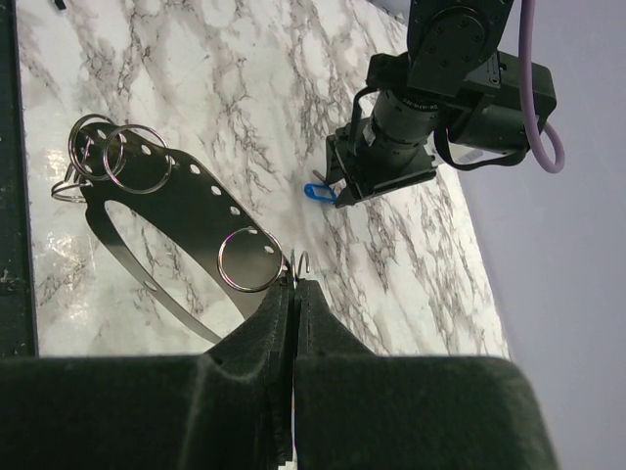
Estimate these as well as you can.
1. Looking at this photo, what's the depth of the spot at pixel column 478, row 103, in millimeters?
285 mm
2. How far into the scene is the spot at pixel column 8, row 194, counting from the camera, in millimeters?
263 mm
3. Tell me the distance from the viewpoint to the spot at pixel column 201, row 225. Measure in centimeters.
14.0 cm
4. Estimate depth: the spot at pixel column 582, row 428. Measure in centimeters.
63.8 cm
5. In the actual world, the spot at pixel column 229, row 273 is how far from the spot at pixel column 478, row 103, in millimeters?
238 mm
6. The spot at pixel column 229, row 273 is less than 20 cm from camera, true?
yes
